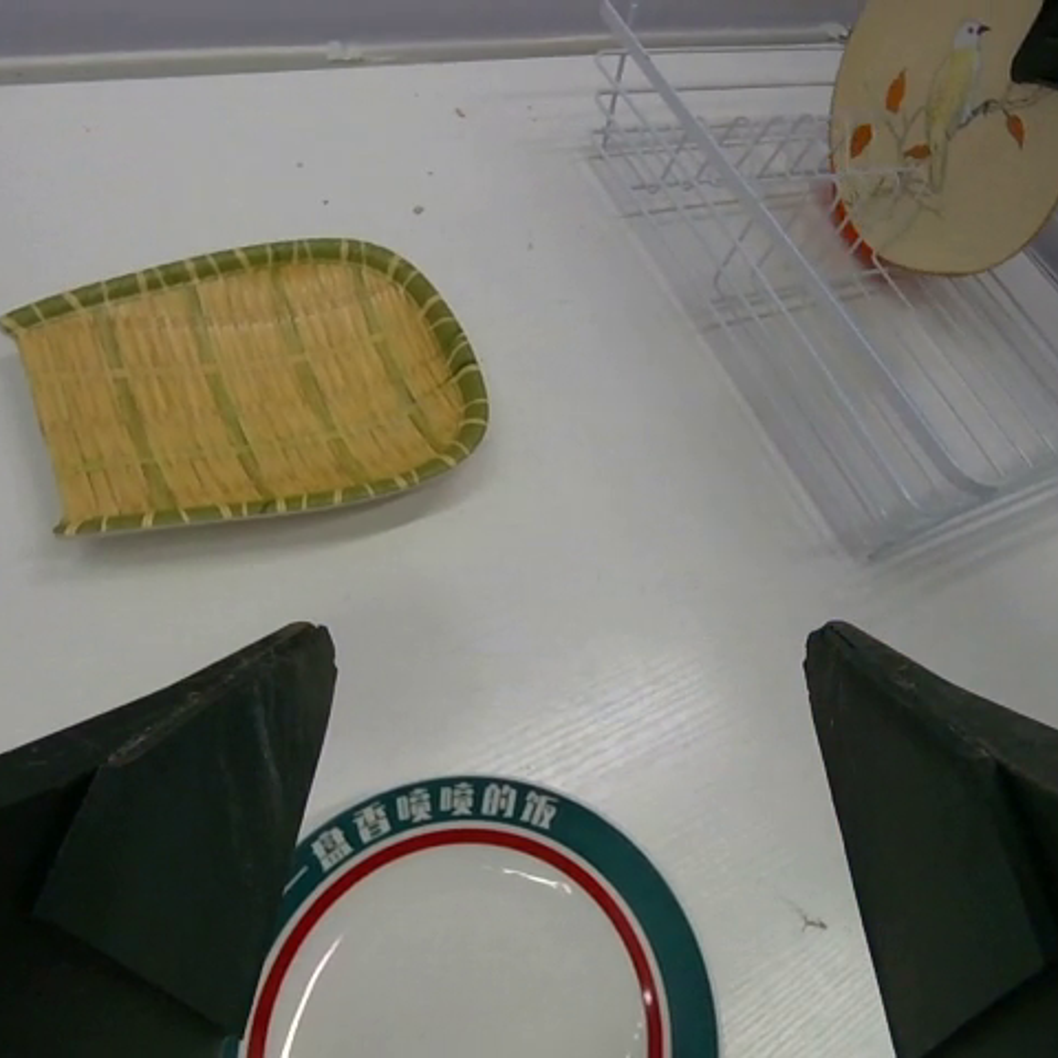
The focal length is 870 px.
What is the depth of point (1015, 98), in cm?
52.3
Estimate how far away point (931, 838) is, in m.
0.10
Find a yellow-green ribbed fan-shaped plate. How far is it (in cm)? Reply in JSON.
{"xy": [300, 375], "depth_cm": 45.6}
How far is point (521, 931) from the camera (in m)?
0.35
